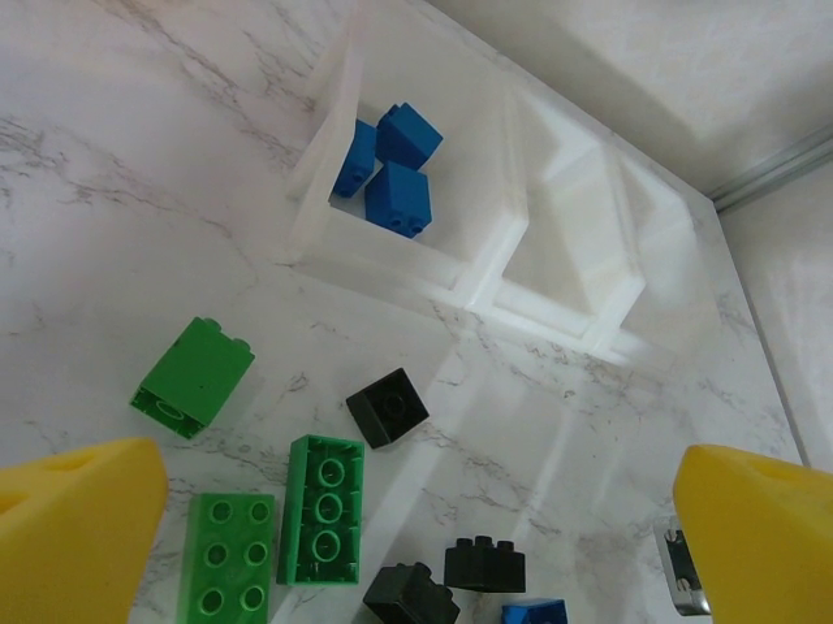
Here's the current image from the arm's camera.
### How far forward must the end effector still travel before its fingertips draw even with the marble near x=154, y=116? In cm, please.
23.1 cm.

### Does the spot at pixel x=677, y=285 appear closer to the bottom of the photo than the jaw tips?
No.

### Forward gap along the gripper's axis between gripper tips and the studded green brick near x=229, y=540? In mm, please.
63 mm.

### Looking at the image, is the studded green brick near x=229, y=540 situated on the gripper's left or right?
Left.

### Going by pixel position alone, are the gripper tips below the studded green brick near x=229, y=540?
No.

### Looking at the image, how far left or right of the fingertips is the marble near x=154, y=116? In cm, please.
Left by 15.2 cm.

